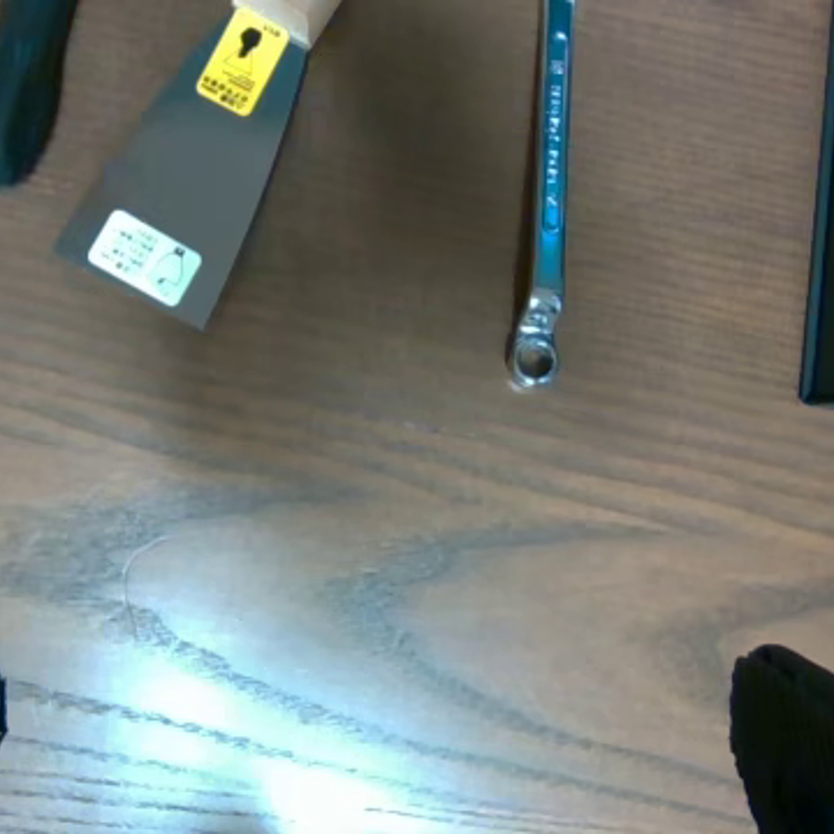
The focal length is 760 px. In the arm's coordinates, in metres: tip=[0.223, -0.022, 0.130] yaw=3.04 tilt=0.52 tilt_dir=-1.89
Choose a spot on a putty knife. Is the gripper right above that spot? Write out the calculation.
Putty knife: pixel (161, 223)
Spot straight below the gripper: (312, 547)
Error right in the picture ~ -0.047 m
Error up in the picture ~ 0.098 m
Picture right, in the arm's axes = (cos(yaw), sin(yaw)) = (cos(3.04), sin(3.04)) = (-0.995, 0.101)
Picture up, in the arm's axes = (-sin(yaw), cos(yaw)) = (-0.101, -0.995)
Move = error right * picture right + error up * picture up = -0.047 * (-0.995, 0.101) + 0.098 * (-0.101, -0.995) = (0.037, -0.102) m
New position = tip + move = (0.223, -0.022) + (0.037, -0.102) = (0.260, -0.124) m
Distance to move = sqrt(0.037**2 + (-0.102)**2) = 0.109 m
Lined up (within 0.02 m)? 0.109 >= 0.02, so no
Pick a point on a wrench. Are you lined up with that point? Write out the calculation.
Wrench: pixel (536, 355)
Spot straight below the gripper: (312, 547)
Error right in the picture ~ 0.070 m
Error up in the picture ~ 0.060 m
Picture right, in the arm's axes = (cos(yaw), sin(yaw)) = (cos(3.04), sin(3.04)) = (-0.995, 0.101)
Picture up, in the arm's axes = (-sin(yaw), cos(yaw)) = (-0.101, -0.995)
Move = error right * picture right + error up * picture up = 0.070 * (-0.995, 0.101) + 0.060 * (-0.101, -0.995) = (-0.076, -0.053) m
New position = tip + move = (0.223, -0.022) + (-0.076, -0.053) = (0.147, -0.075) m
Distance to move = sqrt((-0.076)**2 + (-0.053)**2) = 0.093 m
Lined up (within 0.02 m)? 0.093 >= 0.02, so no
